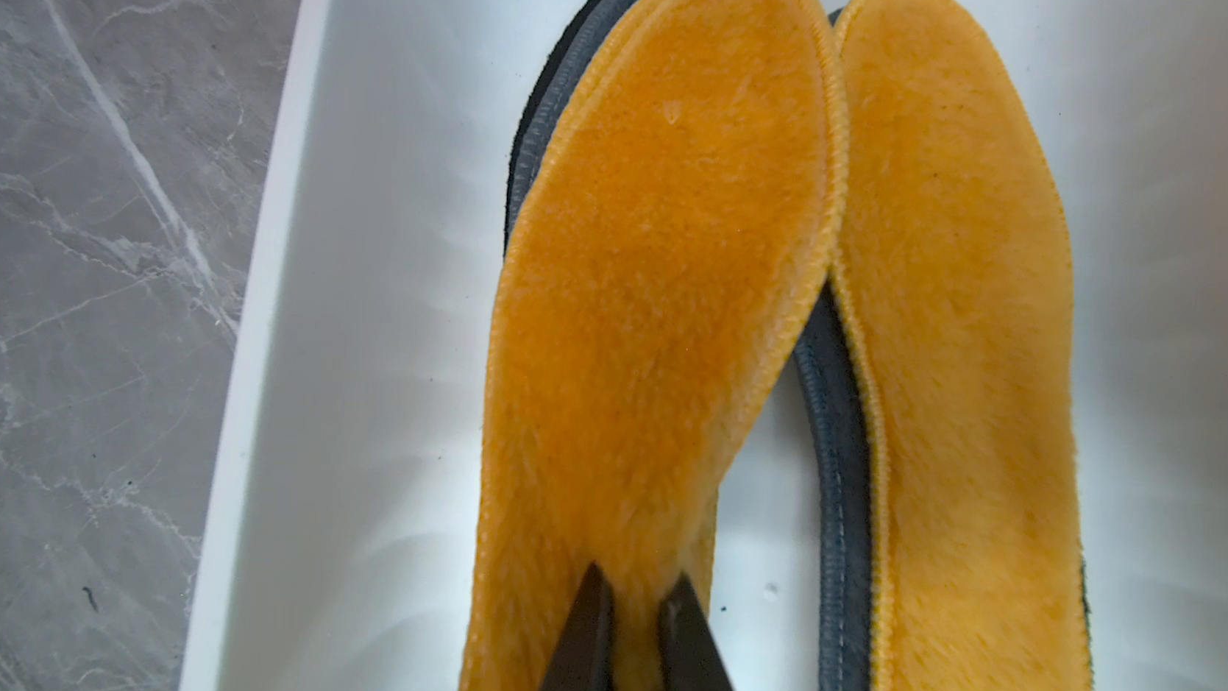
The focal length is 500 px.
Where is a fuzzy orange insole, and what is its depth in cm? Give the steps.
Position in the image: (682, 211)
Edges: (493, 318), (759, 411)
Size in the image = sqrt((759 - 493)^2 + (411 - 318)^2) = 282 px
Physical size: about 5.8 cm
Depth = focal length * physical size / size in the image = 500 * 5.8 / 282 = 10.3 cm
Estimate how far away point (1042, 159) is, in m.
0.159
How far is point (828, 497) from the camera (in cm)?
14.0
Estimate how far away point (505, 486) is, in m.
0.096
